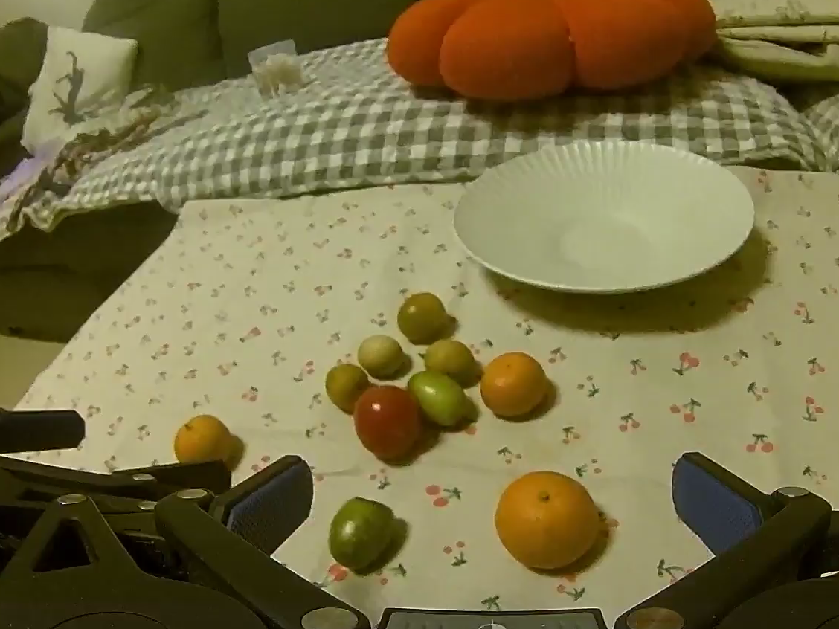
Moving the center of a region of interest from the red tomato-like fruit seen at column 387, row 421 over to the smaller orange seen at column 201, row 437, is the horizontal move to the right or left?
A. right
B. left
B
To keep a tool well away from the smaller orange seen at column 201, row 437, on which side of the red tomato-like fruit seen at column 387, row 421 should it wait, left or right in the image?
A. left
B. right
B
